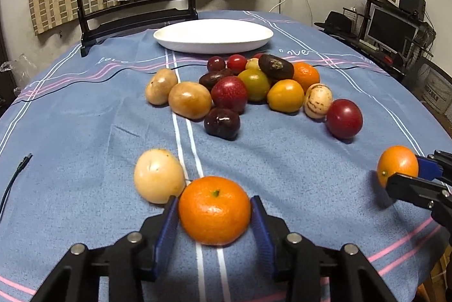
1. Please report the distance between the lens and the white plate. Report lengths in cm. Leave out the unit.
40.8
2. Teleop here, how wide is the orange at (214, 210) so I can set the jaws, in cm? Leave out the unit.
4.2
